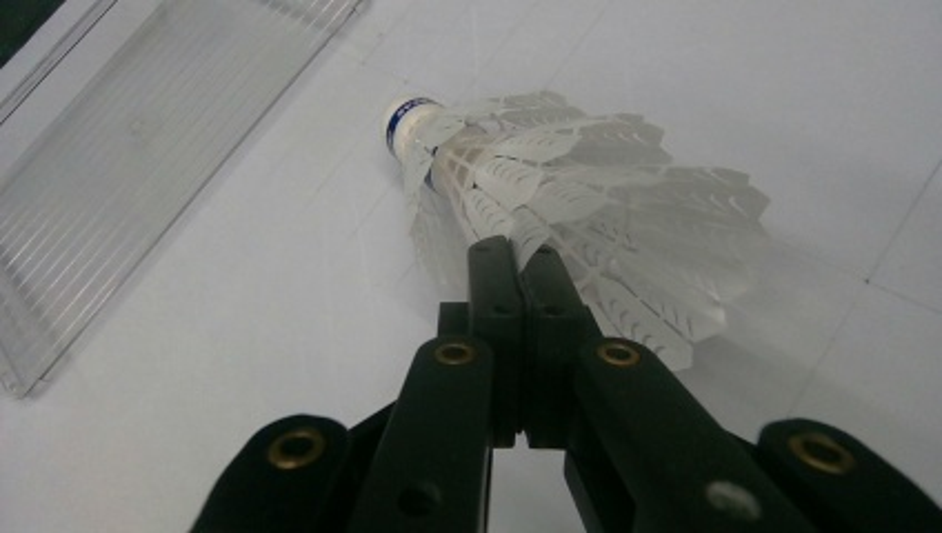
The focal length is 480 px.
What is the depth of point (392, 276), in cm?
17.9
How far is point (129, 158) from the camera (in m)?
0.255
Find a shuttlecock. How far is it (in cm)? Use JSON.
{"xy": [556, 209], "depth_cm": 11.1}
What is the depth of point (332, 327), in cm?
17.8
